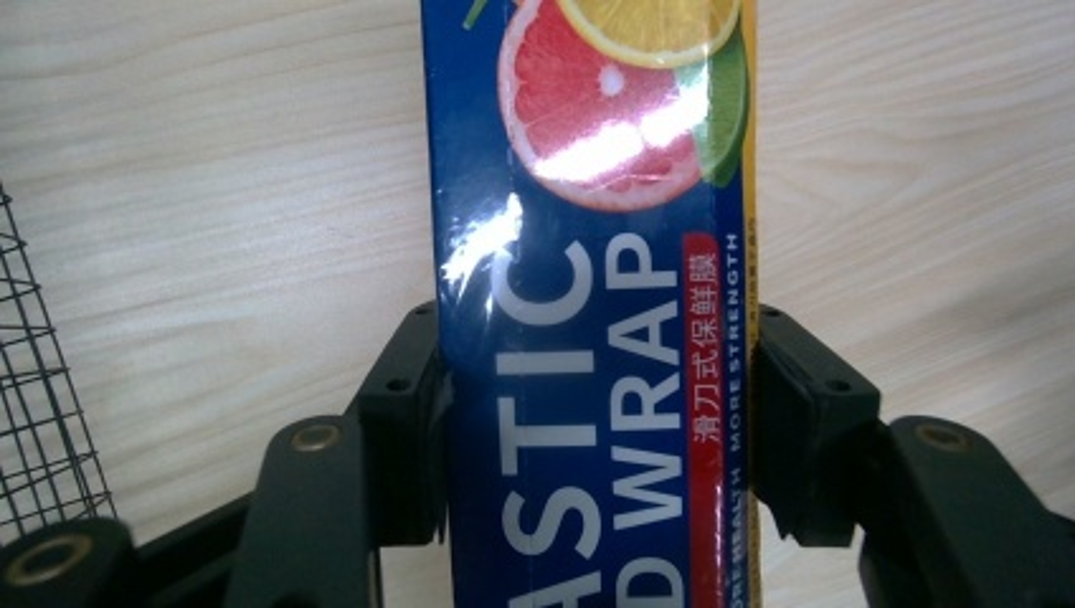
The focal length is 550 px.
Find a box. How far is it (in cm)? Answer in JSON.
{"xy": [592, 117], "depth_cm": 7.9}
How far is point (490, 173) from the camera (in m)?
0.08
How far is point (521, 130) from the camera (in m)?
0.08
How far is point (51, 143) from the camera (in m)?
0.20
